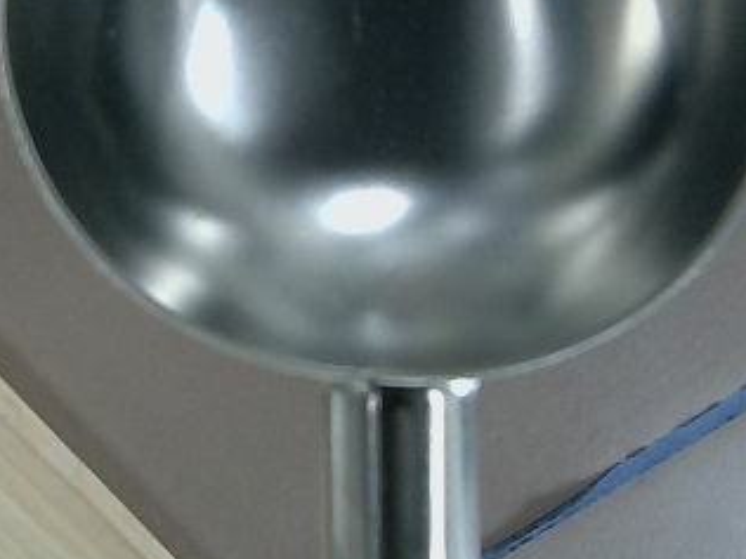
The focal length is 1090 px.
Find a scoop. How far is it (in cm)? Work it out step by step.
Position in the image: (397, 20)
Endpoints: (53, 202), (740, 202)
Apparent span = 740 - 53 = 687 px
Real span: about 8.1 cm
Depth = focal length * real span / apparent span = 1090 * 8.1 / 687 = 12.9 cm
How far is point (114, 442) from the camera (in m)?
0.377
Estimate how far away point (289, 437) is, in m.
0.388
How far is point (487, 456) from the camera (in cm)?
40.5
